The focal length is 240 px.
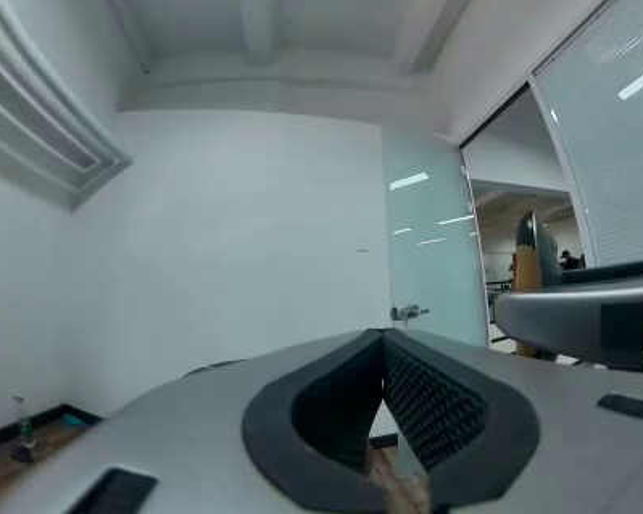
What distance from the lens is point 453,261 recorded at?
66.76 inches

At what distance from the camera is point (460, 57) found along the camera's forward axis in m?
1.539

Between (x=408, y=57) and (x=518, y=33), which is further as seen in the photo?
(x=408, y=57)

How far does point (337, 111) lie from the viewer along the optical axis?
1.904 m

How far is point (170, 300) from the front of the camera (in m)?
1.540

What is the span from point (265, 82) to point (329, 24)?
2.662 ft

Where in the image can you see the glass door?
(431,232)

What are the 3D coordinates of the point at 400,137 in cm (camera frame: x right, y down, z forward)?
(62.8, -98.8, 177.3)

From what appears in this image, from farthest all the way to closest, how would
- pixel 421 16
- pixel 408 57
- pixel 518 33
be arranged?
pixel 408 57
pixel 421 16
pixel 518 33

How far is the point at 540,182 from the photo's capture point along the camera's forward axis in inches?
77.24

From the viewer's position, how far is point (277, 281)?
160.5cm

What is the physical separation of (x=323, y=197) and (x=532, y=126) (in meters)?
2.433

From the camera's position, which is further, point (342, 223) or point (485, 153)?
point (485, 153)

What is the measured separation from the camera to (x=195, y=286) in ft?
5.128

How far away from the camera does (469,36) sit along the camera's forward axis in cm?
134.2

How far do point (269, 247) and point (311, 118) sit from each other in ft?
3.427

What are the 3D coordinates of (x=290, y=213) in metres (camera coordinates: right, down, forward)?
(-0.211, -0.290, 1.652)

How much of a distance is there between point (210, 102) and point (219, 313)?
1.693 meters
